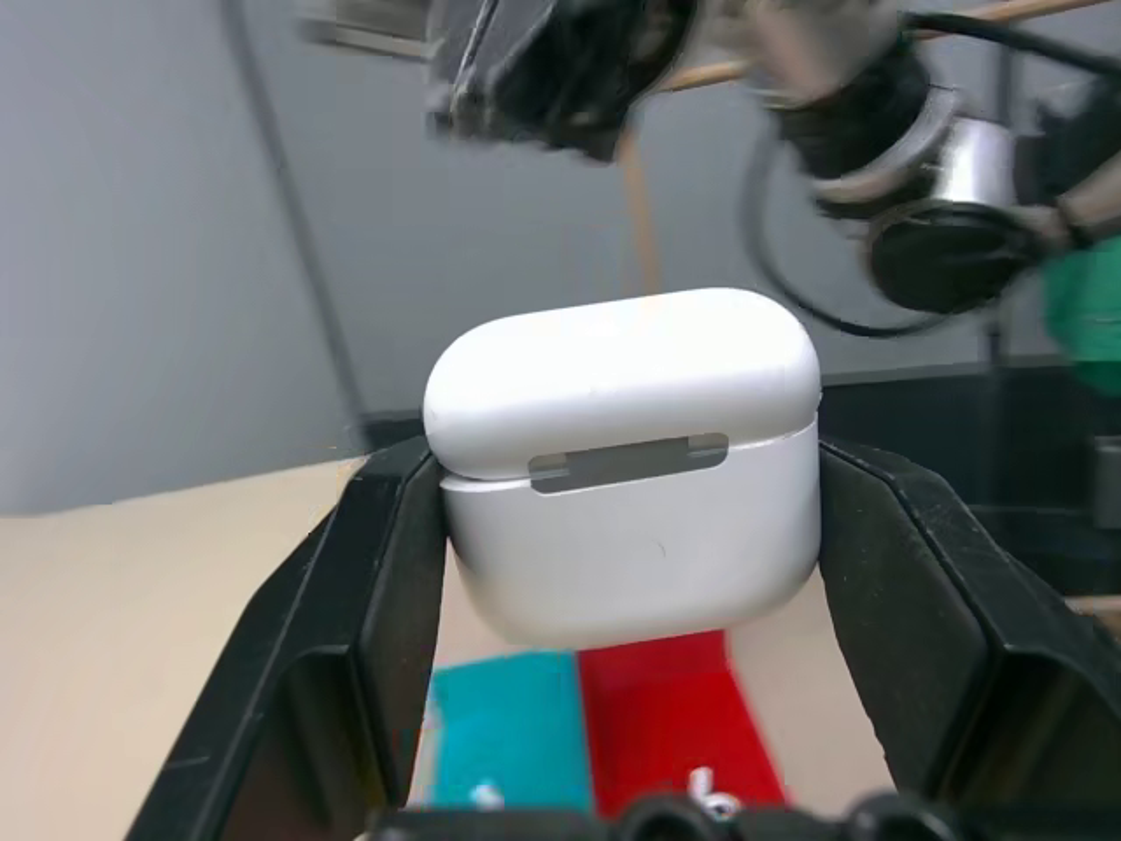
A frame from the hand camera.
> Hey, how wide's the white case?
About 4.7 centimeters
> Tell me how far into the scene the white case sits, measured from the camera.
About 8.4 centimeters
